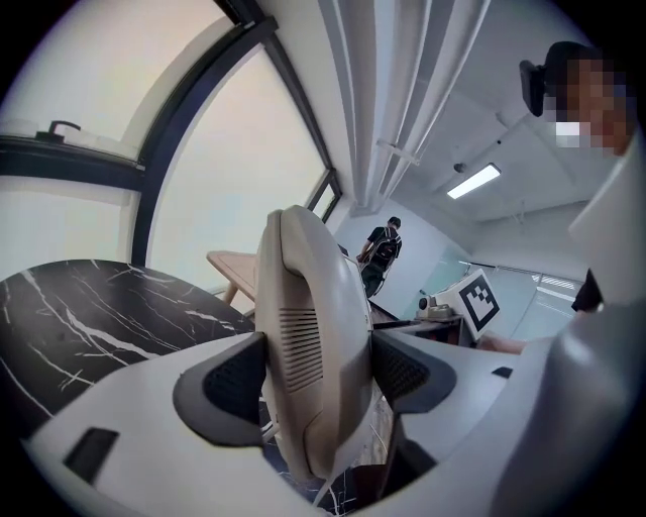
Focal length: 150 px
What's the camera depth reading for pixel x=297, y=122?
0.93 metres
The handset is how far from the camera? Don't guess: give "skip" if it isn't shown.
0.09 metres
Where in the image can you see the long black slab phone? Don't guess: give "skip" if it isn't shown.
skip
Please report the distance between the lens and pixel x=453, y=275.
2.82 metres
